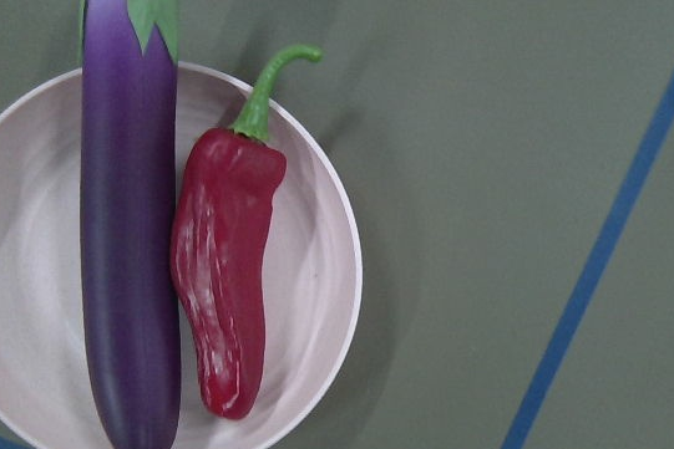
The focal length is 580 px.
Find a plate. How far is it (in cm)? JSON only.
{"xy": [40, 391], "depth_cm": 30.9}
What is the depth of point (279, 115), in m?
0.30
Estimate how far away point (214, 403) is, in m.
0.29
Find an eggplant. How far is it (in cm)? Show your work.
Pixel: (128, 185)
Endpoints: (80, 233), (169, 232)
Span in pixels = sqrt((169 - 80)**2 + (233 - 232)**2) = 89 px
Actual span ~ 4.0 cm
Depth = focal length * actual span / span in pixels = 580 * 4.0 / 89 = 26.1 cm
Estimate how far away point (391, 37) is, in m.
0.34
